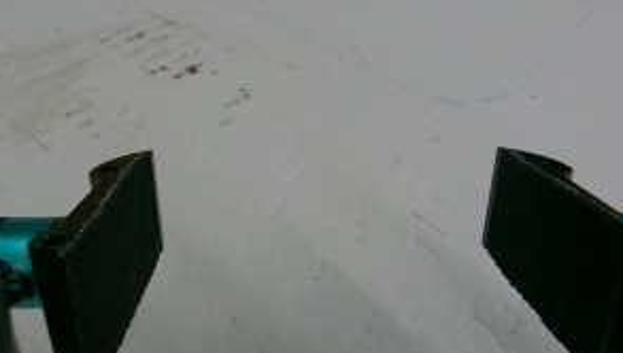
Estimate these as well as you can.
The surface at (217, 247) has a depth from the camera of 5.7 inches.
Straight-line distance, the surface at (175, 88) to the surface at (556, 47): 7.7 inches.
Weighing the surface at (556, 47) against the surface at (175, 88) for camera distance, the nearer is the surface at (175, 88).
The distance from the camera to the surface at (220, 49) comes out to 9.1 inches.
The surface at (390, 179) appears at a camera distance of 6.8 inches.
